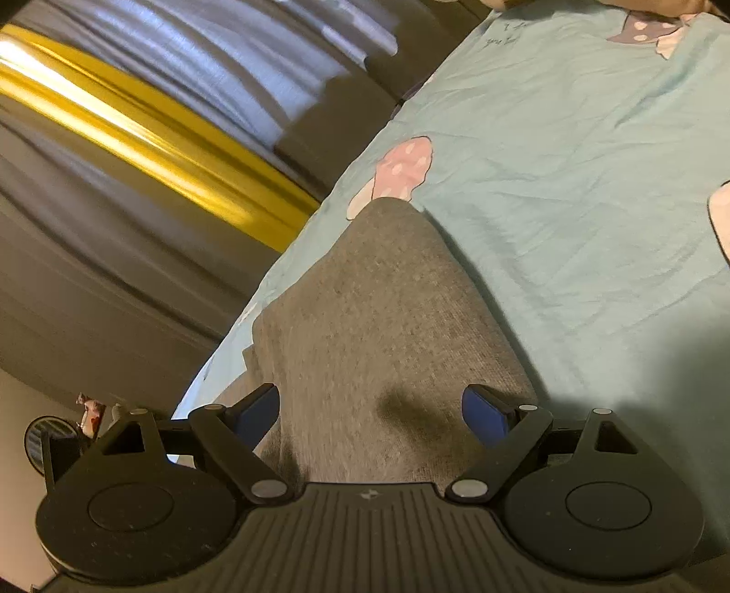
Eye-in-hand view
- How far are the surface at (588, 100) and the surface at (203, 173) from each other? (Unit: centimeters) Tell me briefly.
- Around 117.6 cm, point to point.
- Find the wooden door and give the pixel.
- I don't see the wooden door anywhere in the frame.
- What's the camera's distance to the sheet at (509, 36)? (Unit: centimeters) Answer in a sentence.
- Its depth is about 28.9 cm.
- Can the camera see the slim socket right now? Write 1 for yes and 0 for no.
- 0
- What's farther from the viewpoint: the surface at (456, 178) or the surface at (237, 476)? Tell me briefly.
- The surface at (456, 178), I'd say.
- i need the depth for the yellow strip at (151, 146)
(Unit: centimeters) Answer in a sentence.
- The yellow strip at (151, 146) sits about 89.4 cm away.
